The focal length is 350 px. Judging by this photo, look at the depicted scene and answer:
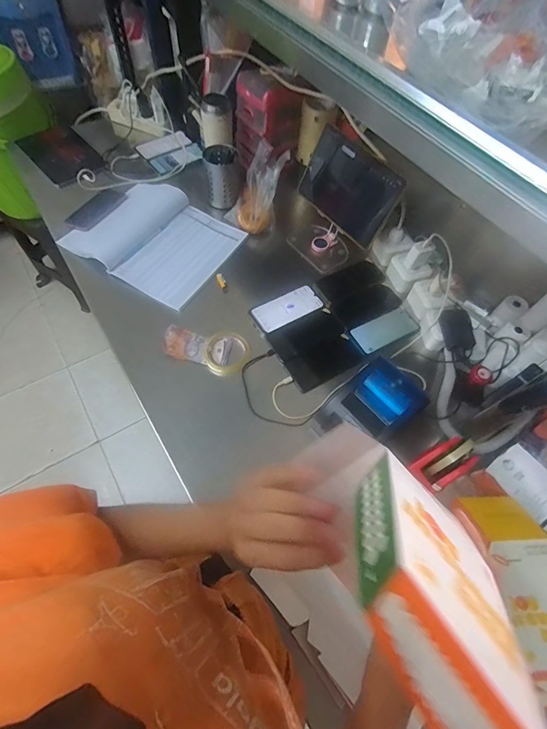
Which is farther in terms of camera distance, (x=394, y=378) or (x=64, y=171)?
(x=64, y=171)

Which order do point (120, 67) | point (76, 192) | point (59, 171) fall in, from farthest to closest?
1. point (120, 67)
2. point (59, 171)
3. point (76, 192)

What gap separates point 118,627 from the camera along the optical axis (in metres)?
0.226

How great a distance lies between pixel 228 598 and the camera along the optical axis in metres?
0.407

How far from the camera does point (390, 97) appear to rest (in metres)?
0.509

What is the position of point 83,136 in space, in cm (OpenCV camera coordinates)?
(-60.9, -72.9, 111.7)

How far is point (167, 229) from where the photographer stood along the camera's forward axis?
89.5 cm

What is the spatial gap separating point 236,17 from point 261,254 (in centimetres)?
56.6

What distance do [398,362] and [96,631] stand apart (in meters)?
0.737

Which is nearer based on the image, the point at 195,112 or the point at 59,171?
the point at 195,112

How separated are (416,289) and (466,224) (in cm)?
21.8

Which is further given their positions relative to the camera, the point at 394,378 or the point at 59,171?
the point at 59,171

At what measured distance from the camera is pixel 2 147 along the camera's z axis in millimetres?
1038

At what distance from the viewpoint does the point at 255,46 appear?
0.859 m

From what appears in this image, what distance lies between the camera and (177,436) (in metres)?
0.829

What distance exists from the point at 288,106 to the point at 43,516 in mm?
1025

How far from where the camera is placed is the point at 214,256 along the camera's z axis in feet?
2.835

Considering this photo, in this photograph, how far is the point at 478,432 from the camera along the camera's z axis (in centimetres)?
63.0

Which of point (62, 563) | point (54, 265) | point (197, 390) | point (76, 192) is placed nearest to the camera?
point (62, 563)

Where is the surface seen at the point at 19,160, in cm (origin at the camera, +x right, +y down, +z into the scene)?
(-79.4, -63.8, 109.1)

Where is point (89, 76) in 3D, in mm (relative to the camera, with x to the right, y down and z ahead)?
(-825, -1287, 1561)

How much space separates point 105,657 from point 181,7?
121.8 centimetres

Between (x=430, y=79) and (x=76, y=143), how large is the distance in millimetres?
1146
